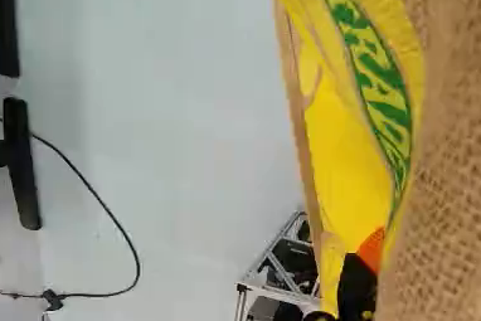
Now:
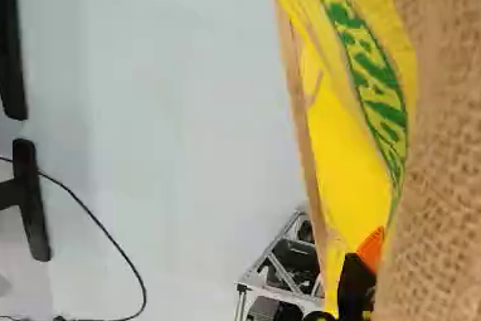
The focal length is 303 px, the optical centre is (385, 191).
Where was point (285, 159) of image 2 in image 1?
[286, 121]
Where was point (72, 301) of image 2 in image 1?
[63, 274]
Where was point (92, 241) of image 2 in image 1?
[84, 209]
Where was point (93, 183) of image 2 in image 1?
[86, 146]
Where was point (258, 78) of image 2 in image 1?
[260, 33]
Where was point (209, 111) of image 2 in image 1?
[208, 68]
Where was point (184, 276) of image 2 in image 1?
[180, 247]
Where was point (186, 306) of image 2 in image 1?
[182, 279]
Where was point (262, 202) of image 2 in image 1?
[262, 167]
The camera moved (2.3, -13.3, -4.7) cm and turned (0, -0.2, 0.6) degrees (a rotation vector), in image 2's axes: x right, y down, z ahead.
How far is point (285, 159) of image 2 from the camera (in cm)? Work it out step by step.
Same point in image 1: (286, 121)
Lens distortion: small
Without the rotation = (286, 121) rotated by (0, 0.2, -0.6) degrees = (286, 122)
Parallax in y = 122 − 159 = -37 px
Pixels from centre = 122 − 191 = -69 px
Depth = (focal length × move down − pixels from centre × move ahead) / parallax = (303 × (-13.3) − (-69) × (-4.7)) / (-37) = (-4029.9 − 324.3) / (-37) = -4354.2 / (-37) = 117.7 cm
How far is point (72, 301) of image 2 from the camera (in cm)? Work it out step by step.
Same point in image 1: (63, 274)
Lens distortion: too large to triangulate
Depth by eye ≈ 148.0 cm
